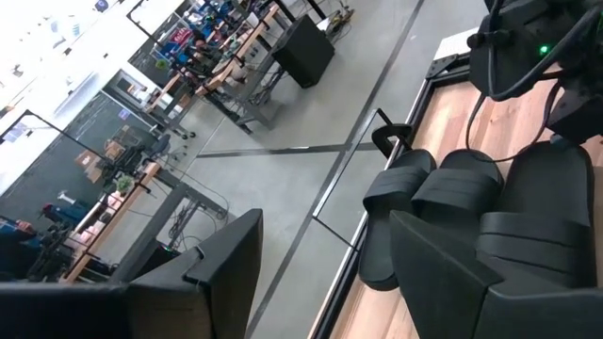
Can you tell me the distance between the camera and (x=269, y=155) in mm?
3397

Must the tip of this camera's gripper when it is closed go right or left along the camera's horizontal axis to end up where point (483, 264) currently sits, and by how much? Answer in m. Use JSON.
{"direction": "right", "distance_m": 0.030}

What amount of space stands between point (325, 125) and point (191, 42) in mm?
2087

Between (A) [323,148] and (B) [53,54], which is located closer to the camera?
(A) [323,148]

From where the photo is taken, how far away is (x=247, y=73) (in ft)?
12.78

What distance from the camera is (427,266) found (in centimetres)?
7.9

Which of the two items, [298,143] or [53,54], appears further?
[53,54]

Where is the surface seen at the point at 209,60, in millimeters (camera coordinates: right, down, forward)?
(-1156, -1372, 3746)

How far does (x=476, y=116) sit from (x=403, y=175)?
0.763 ft

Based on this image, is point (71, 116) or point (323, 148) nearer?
point (323, 148)

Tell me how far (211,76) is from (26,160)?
2.35m

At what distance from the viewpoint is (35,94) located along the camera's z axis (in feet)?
11.84

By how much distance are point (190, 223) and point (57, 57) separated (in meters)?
2.65

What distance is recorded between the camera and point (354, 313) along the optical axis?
1.644 feet

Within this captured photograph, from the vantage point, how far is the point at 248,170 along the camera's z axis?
11.704 feet

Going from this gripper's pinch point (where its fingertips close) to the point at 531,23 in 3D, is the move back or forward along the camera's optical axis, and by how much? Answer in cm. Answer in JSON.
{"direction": "forward", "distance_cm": 14.9}

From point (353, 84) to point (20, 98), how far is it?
3.87 m

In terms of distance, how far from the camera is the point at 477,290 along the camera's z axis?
0.06 m

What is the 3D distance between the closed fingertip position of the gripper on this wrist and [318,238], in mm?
2015

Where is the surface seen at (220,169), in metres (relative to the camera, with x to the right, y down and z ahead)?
(-1.134, -0.041, 4.200)

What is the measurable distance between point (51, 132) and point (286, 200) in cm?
314.0

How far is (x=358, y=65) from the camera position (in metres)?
3.26

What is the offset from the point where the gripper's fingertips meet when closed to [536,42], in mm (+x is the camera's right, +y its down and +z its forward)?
(191, -130, 150)

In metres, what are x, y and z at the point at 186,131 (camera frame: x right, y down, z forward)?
(-1.893, -0.657, 4.914)

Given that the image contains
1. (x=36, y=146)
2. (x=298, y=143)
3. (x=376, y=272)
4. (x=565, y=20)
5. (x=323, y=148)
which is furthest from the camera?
(x=36, y=146)

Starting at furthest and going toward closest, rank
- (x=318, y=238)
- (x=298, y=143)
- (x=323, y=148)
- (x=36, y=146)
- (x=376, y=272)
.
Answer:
(x=36, y=146) → (x=298, y=143) → (x=323, y=148) → (x=318, y=238) → (x=376, y=272)

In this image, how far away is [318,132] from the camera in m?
2.96
